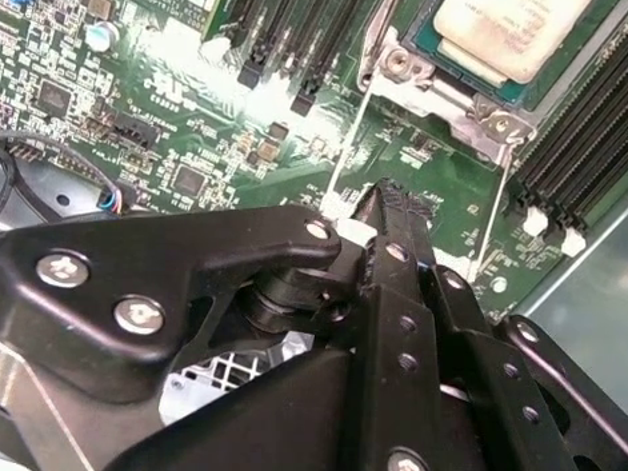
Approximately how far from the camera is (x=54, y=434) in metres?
0.066

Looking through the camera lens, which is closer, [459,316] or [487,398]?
[487,398]

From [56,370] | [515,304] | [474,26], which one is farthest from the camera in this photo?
[515,304]

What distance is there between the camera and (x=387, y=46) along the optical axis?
187mm

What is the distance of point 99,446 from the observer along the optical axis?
0.064m

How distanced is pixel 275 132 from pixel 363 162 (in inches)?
1.46

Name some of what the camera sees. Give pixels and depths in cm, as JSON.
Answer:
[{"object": "green circuit board", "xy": [196, 142], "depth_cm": 21.8}, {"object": "cpu", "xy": [522, 3], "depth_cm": 17.2}]

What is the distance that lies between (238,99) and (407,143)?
0.068 meters

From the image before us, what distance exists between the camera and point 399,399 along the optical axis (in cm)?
7.2

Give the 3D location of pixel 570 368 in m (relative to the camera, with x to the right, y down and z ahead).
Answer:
(0.055, 0.029, 0.108)

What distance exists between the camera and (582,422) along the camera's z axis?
97mm

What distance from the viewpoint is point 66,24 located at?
19.6cm

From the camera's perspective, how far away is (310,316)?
0.113 metres

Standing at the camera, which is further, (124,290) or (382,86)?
(382,86)

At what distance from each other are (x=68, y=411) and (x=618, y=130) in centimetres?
20.6

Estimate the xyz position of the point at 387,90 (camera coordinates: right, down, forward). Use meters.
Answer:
(0.026, -0.051, 0.187)

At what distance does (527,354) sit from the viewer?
10.8 centimetres

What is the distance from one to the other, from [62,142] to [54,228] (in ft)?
0.532
